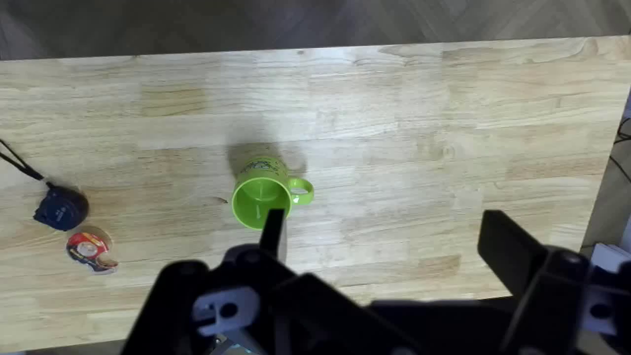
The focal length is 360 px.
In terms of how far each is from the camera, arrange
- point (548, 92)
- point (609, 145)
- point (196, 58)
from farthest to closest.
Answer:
point (609, 145) → point (548, 92) → point (196, 58)

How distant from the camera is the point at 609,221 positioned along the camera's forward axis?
1807mm

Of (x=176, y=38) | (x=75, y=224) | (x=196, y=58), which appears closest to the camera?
(x=196, y=58)

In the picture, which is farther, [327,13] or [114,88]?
[327,13]

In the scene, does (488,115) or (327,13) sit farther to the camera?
(327,13)

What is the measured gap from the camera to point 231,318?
115mm

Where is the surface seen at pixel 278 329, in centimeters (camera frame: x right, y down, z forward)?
(-1.1, 4.1, 9.8)

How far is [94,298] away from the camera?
0.65 meters

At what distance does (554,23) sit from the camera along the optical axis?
1.40m

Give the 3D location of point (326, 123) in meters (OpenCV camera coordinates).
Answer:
(0.014, -0.089, 0.576)

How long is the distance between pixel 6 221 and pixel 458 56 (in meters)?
0.76

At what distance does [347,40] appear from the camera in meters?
1.33

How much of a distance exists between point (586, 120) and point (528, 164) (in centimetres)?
11.8

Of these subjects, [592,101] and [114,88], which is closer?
[114,88]

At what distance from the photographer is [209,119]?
0.55 meters

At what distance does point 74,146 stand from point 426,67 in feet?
1.80

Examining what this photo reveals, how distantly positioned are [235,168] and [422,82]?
328 mm

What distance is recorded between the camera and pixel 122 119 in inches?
21.16

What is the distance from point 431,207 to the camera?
0.66m

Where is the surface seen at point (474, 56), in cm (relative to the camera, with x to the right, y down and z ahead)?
(24.5, -19.1, 56.2)

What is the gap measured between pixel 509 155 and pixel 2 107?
0.80 metres

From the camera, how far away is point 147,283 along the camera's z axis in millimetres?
656

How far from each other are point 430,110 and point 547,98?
202 millimetres
